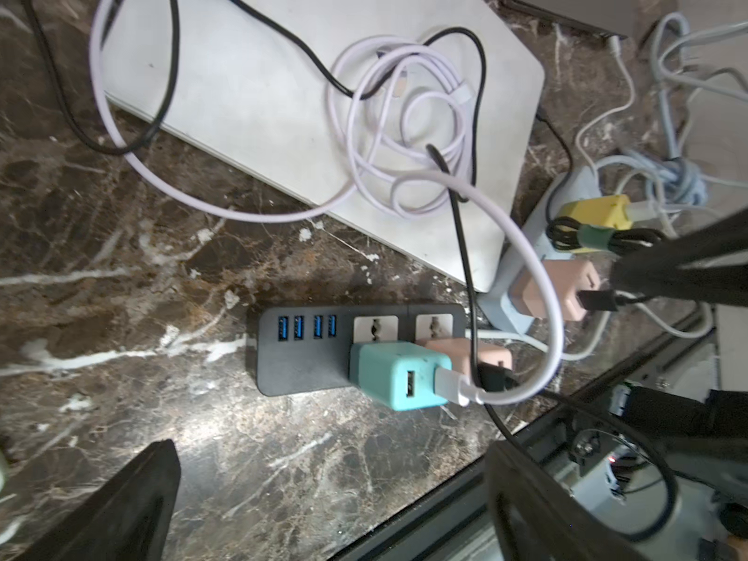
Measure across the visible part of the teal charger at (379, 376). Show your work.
Real span ≈ 4.9 cm
Opposite edges: (349, 376), (434, 376)
Span in the image = 434 - 349 = 85 px
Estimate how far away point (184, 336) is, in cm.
18.5
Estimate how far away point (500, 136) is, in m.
0.28
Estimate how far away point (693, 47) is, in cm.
44.3
